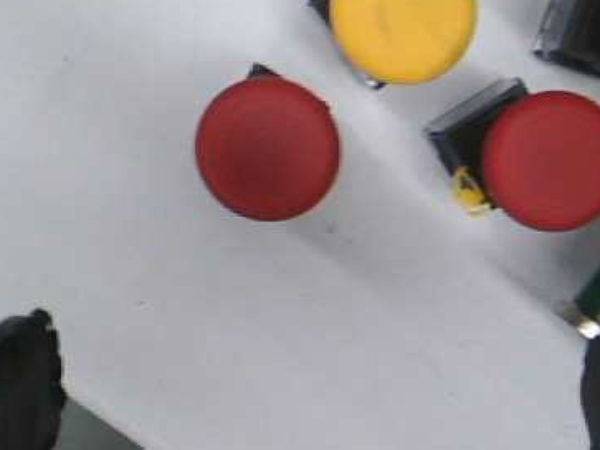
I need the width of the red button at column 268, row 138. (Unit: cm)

3.7 cm, roughly.

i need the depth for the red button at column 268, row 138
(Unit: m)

The camera is 0.209 m from the red button at column 268, row 138.

